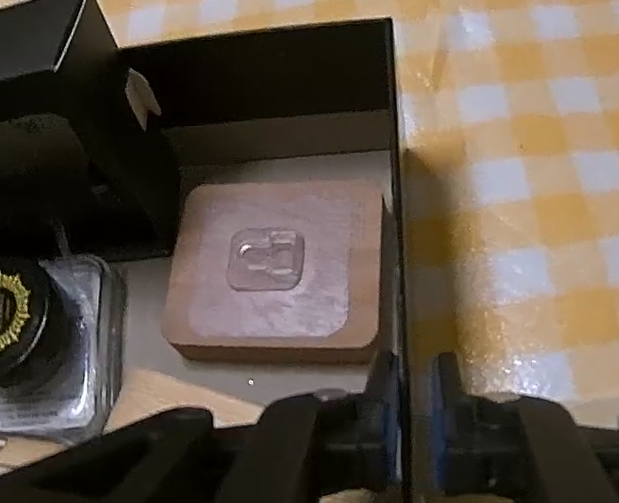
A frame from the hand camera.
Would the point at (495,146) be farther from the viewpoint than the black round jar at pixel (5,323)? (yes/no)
yes
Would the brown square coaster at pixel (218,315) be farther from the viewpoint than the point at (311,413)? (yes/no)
yes
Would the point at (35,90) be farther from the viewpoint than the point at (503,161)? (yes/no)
no
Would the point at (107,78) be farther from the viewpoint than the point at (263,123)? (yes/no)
no
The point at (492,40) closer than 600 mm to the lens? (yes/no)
yes
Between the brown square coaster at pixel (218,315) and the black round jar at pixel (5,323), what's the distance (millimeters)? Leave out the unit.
76
